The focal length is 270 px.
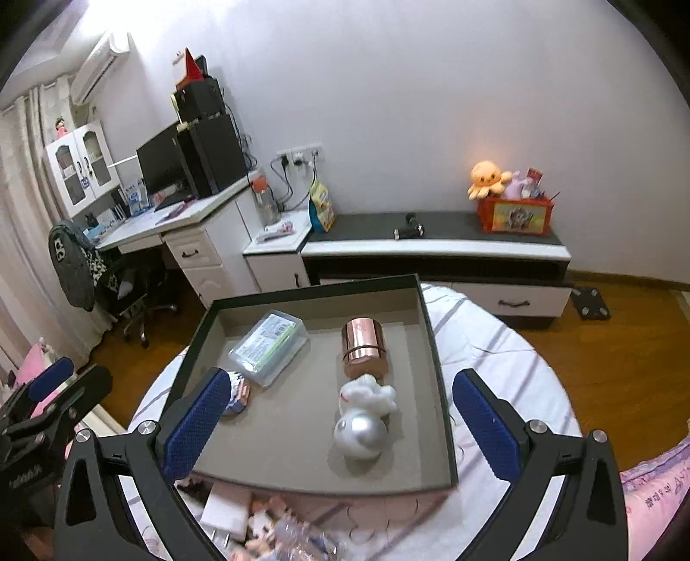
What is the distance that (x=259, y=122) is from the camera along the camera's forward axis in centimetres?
109.9

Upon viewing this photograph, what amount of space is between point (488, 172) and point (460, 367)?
961 mm

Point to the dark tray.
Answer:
[432,359]

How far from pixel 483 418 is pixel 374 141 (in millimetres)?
1240

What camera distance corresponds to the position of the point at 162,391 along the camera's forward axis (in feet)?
1.000

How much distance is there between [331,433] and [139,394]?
1.579 m

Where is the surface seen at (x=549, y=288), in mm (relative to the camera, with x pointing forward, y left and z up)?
(867, -882, 33)

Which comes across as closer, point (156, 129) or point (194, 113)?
point (194, 113)

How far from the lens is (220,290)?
3.951ft

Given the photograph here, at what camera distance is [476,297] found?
101.7 cm

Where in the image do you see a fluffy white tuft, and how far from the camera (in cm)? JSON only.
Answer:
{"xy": [371, 395], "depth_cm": 20.6}

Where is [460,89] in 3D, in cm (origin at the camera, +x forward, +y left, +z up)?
(78.6, -50.9, 87.0)

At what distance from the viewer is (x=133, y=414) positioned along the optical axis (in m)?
1.072

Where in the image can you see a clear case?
[269,345]

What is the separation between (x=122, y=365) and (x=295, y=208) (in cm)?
163.4

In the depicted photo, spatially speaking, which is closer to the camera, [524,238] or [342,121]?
[524,238]

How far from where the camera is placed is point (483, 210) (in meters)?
0.993

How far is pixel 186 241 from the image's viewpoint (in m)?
1.017

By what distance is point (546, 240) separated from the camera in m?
0.871

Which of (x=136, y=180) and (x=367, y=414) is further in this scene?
(x=136, y=180)
